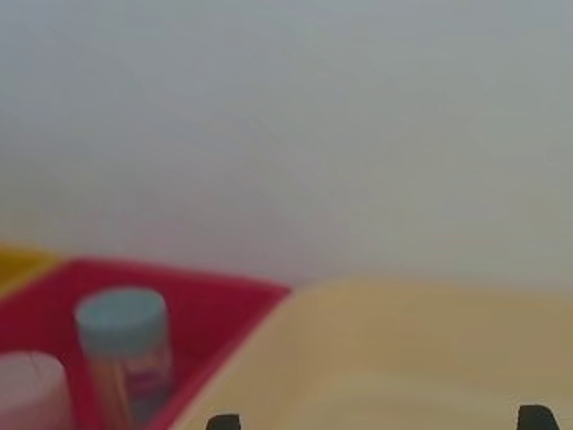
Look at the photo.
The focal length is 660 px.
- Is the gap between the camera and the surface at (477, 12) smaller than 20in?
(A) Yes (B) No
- A
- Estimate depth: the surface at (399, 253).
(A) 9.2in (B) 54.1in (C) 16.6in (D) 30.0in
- C
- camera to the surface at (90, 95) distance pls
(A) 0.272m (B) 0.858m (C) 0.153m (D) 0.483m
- D
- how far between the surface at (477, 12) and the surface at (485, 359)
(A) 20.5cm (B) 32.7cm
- A
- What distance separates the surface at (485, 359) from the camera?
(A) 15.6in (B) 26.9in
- A
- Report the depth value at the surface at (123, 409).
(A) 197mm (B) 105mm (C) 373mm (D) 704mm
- C
